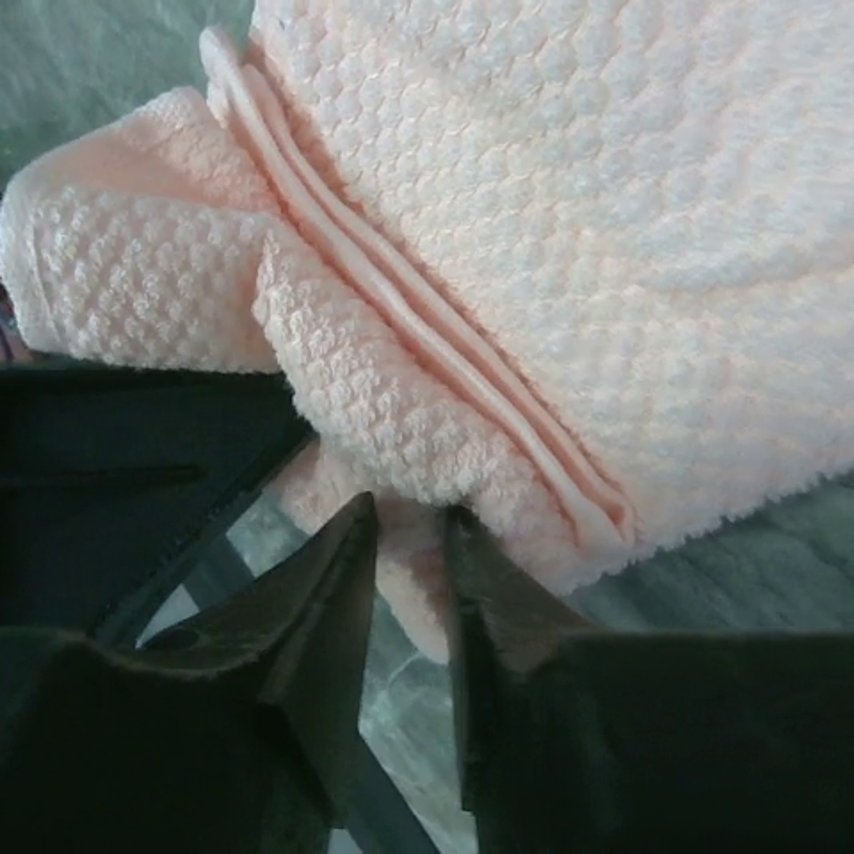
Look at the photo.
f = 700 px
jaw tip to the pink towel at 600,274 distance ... 2.7 inches
